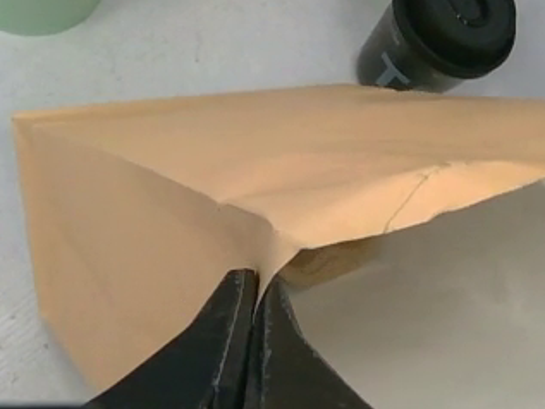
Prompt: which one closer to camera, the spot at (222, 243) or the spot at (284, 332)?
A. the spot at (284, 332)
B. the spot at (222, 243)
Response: A

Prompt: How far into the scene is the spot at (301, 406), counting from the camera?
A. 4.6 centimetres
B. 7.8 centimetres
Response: B

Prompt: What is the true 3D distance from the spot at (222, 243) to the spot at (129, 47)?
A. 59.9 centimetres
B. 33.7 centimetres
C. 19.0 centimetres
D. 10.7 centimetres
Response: B

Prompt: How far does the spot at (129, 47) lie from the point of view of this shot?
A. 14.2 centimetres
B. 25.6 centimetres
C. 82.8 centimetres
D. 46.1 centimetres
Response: D

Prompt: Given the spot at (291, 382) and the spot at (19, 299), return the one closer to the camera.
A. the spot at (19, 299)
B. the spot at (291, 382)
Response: B

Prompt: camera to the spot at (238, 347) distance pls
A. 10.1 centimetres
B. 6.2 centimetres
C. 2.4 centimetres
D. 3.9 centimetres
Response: A

